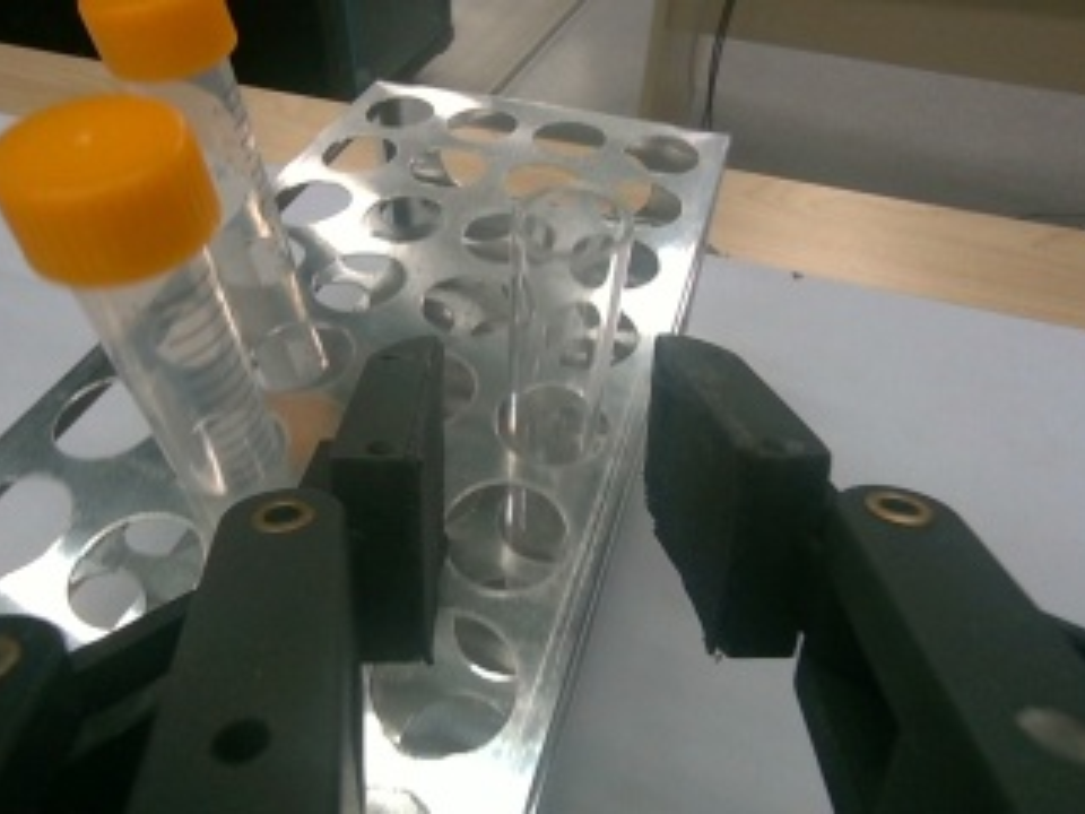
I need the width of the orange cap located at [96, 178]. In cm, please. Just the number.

2.0

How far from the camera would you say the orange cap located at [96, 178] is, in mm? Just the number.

72

